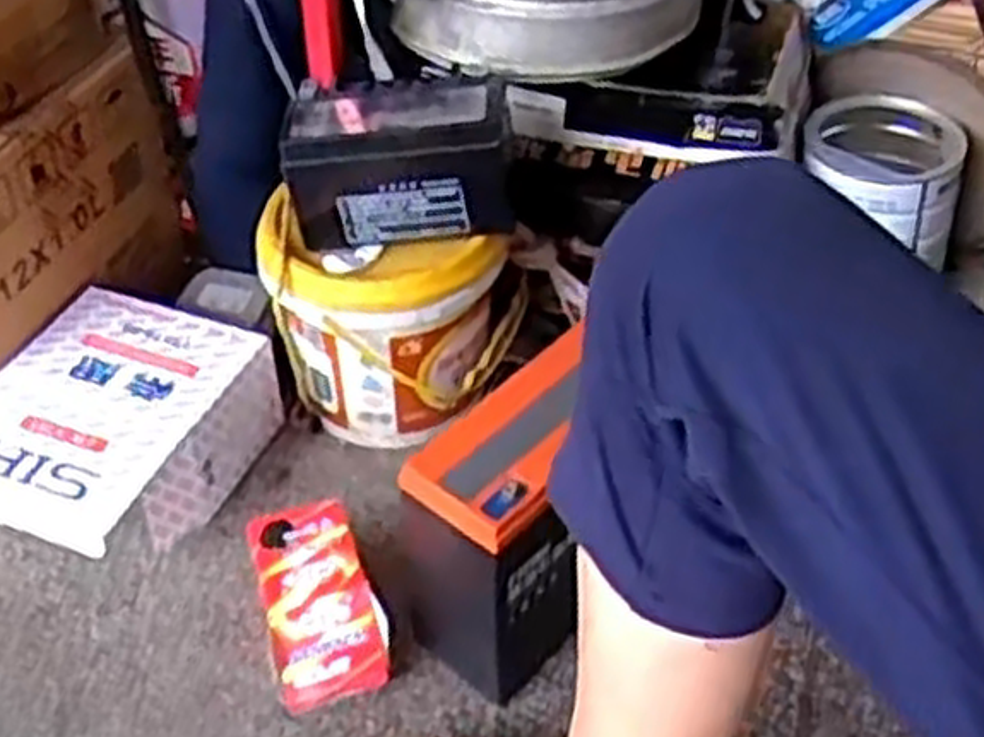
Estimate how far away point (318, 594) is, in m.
0.765
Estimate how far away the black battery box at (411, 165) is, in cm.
87.1
